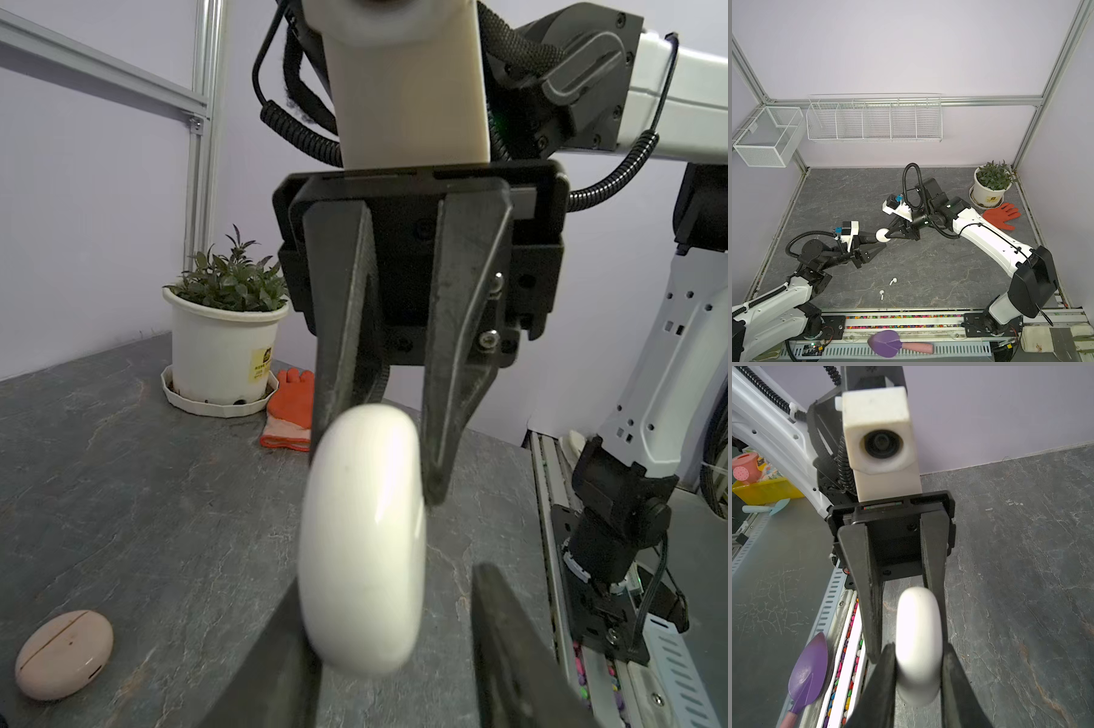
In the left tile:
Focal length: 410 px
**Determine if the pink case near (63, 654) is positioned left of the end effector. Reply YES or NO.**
YES

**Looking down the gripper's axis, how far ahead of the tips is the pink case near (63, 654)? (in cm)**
9.3 cm

